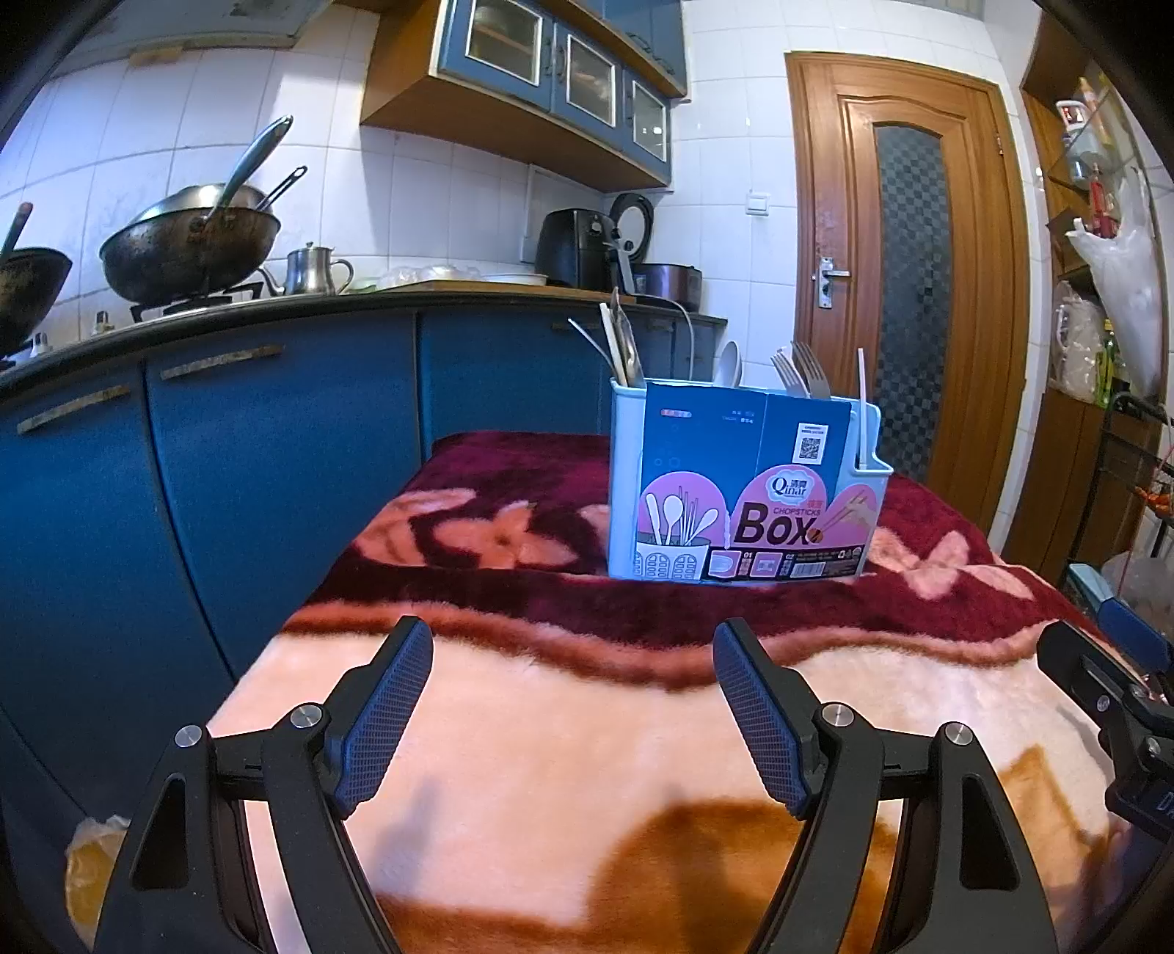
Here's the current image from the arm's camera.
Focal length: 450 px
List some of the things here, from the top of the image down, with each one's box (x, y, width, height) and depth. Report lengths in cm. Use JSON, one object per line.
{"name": "black air fryer", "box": [535, 208, 79, 84], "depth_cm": 111.6}
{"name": "silver metal kettle", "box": [259, 241, 95, 55], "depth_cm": 72.8}
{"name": "blue kitchen cabinet", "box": [419, 308, 191, 145], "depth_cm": 78.2}
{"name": "blue kitchen cabinet", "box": [146, 312, 274, 365], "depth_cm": 45.2}
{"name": "metal fork", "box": [792, 342, 39, 57], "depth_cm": 27.1}
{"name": "metal fork", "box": [771, 349, 39, 49], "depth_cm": 26.4}

